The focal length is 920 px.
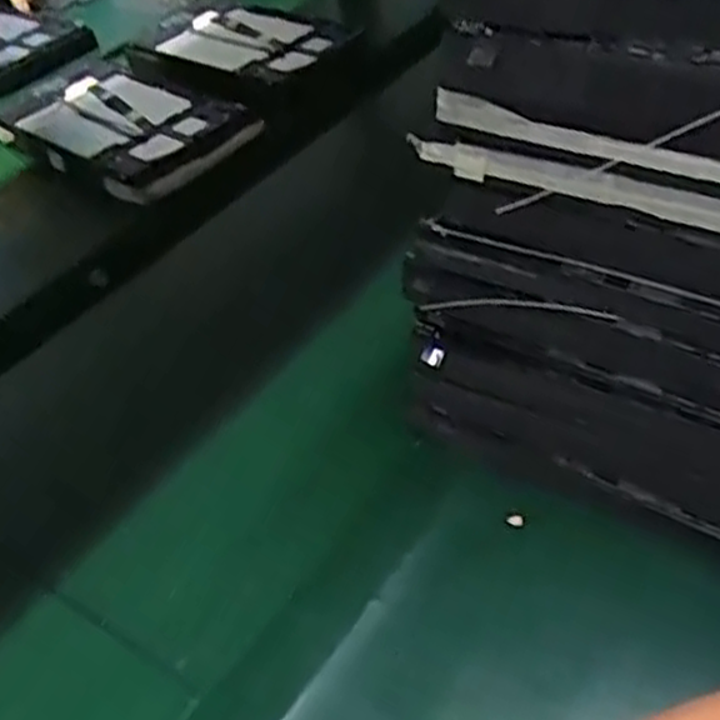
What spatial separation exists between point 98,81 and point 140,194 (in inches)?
8.04

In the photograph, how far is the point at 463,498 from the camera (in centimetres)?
52.7

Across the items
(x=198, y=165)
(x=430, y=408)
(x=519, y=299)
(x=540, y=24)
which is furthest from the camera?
(x=198, y=165)

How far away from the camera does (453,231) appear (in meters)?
0.467

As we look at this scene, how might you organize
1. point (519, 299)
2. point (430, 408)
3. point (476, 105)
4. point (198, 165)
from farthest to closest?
point (198, 165) > point (430, 408) > point (519, 299) > point (476, 105)

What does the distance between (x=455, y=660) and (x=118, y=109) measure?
641mm

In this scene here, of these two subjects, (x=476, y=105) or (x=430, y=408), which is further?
(x=430, y=408)

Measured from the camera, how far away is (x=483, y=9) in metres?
0.368

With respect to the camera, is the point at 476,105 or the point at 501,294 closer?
the point at 476,105

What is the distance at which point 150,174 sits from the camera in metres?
0.803

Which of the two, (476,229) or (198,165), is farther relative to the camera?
(198,165)

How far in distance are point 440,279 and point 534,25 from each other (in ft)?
0.471

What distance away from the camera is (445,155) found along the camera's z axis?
0.441m

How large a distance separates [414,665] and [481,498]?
107mm

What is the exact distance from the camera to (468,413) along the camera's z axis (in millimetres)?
521

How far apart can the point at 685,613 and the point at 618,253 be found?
0.190m

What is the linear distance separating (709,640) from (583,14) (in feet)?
1.008

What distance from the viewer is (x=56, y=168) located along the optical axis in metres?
0.837

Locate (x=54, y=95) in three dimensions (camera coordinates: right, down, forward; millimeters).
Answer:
(-309, -267, 914)

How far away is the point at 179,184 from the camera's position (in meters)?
0.801

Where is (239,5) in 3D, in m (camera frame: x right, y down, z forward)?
(-0.134, -0.394, 1.006)

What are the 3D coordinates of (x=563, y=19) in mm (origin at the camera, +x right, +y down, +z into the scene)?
(79, -133, 355)

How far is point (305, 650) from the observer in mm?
496
